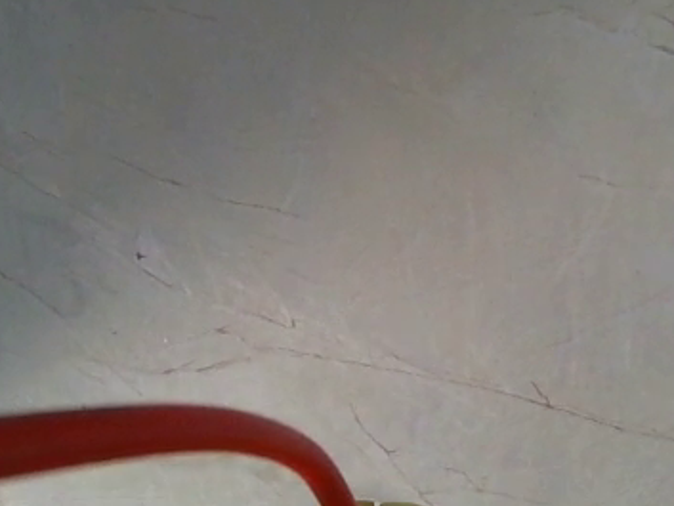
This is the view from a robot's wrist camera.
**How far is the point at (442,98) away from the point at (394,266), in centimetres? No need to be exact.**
4 cm

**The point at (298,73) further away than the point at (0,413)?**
no

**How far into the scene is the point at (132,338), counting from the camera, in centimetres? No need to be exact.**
18 cm

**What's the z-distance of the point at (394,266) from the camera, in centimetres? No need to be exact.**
16 cm

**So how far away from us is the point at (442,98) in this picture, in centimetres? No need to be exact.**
15 cm

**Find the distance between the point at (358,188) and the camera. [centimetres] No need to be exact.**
15 cm

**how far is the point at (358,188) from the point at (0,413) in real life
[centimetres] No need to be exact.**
11 cm

